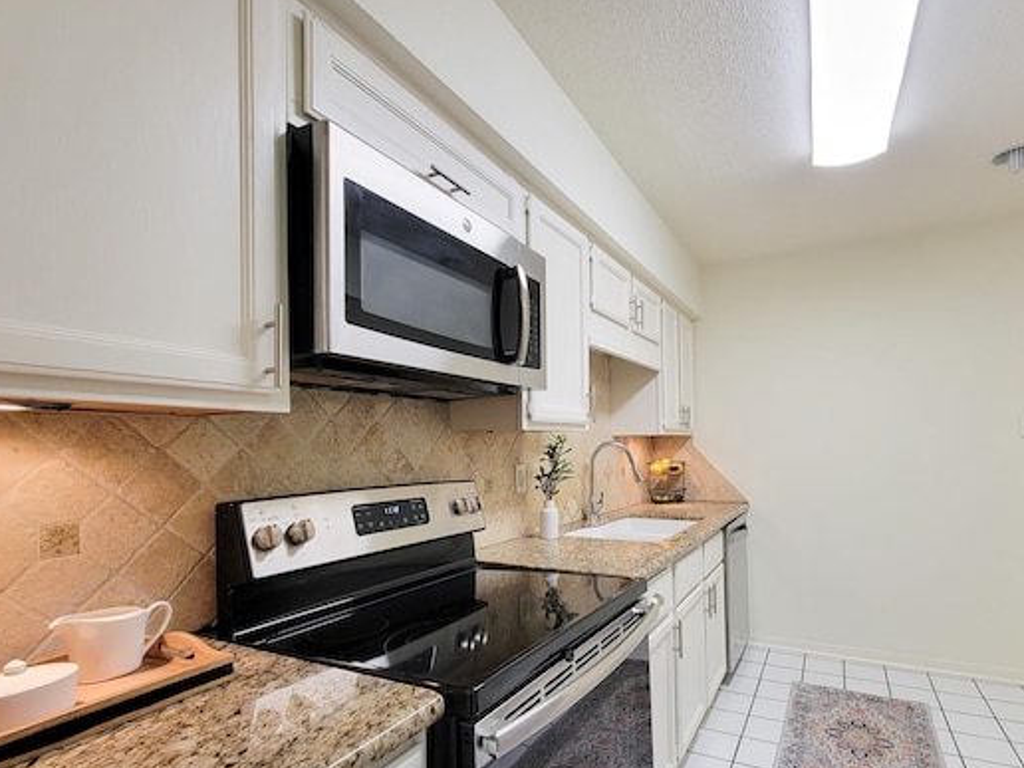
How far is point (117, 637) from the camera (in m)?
0.77
